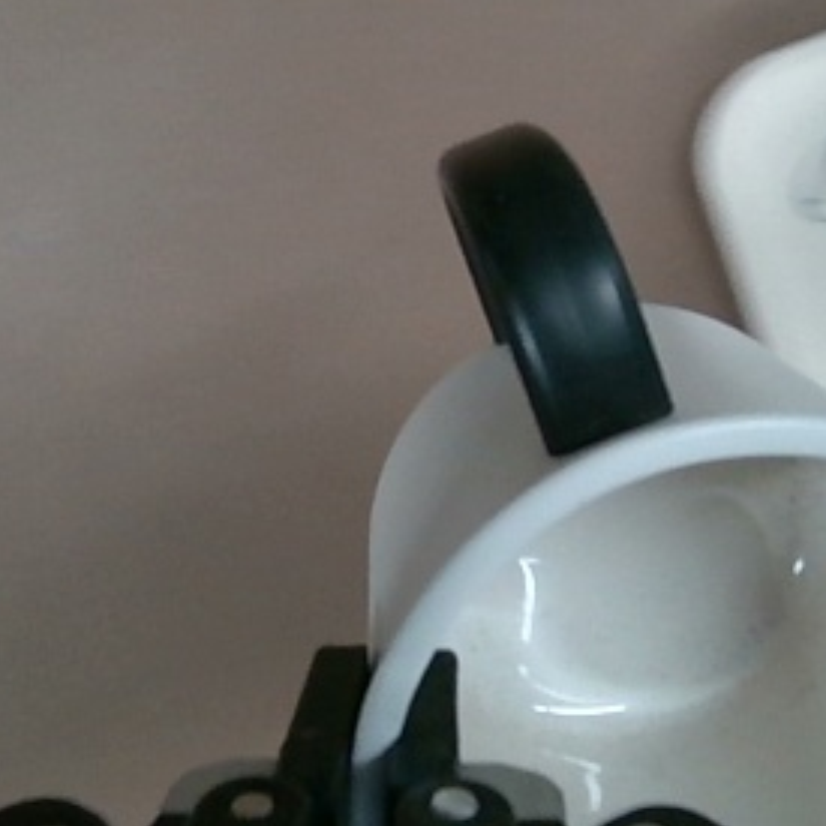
Pulled directly away from the camera, would the black handle lead the way ahead of the cup?
[A] no
[B] yes
[A] no
If the arm must stay on the far side of the black handle from the cup, which side of the black handle should it be on, right or left?
[A] right
[B] left
[B] left
Which half of the photo should I crop off to remove the black handle, left or right?
[A] right
[B] left
[A] right
To touch the cup, would the camera have to travel farther than the black handle is from it?
[A] yes
[B] no
[A] yes
For someone behind the camera facing the same way, is the cup on their left-hand side?
[A] no
[B] yes
[A] no
